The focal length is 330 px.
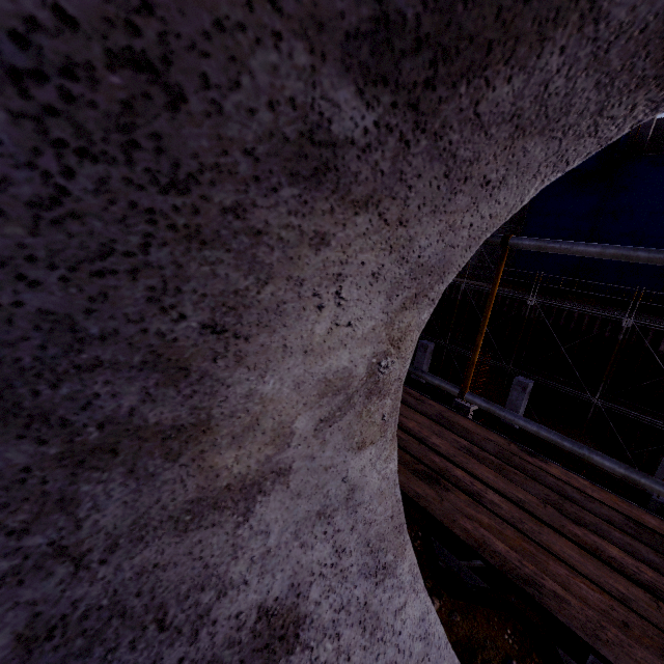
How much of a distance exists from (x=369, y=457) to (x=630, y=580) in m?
1.79

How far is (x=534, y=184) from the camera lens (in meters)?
0.62

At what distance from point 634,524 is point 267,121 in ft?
9.42

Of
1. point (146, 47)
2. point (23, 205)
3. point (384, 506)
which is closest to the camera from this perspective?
point (146, 47)

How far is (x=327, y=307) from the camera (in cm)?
61

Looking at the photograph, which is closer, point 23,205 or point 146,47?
point 146,47

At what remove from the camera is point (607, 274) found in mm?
18844

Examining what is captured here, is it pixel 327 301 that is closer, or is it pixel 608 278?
pixel 327 301

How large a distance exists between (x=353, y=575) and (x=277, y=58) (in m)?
0.98

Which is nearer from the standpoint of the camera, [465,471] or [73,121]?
[73,121]

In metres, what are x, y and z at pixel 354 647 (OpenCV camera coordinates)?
(0.05, 0.71, 0.74)

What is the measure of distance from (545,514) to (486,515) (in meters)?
0.39

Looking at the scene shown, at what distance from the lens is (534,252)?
21.6 meters

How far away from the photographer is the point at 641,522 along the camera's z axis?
2.04 meters

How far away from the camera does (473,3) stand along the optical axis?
0.96 ft

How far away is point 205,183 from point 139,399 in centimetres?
32

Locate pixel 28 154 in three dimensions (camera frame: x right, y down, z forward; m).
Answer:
(-0.24, -0.14, 0.27)

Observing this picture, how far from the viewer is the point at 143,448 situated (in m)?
0.51

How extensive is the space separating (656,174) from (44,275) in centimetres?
2525

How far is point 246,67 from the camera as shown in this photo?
0.92 feet

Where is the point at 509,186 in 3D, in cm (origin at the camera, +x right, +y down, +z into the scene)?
(32, -26, 60)

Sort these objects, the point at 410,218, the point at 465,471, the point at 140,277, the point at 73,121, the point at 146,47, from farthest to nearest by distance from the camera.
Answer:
the point at 465,471 → the point at 410,218 → the point at 140,277 → the point at 73,121 → the point at 146,47

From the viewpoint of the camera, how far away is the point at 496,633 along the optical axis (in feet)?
3.97
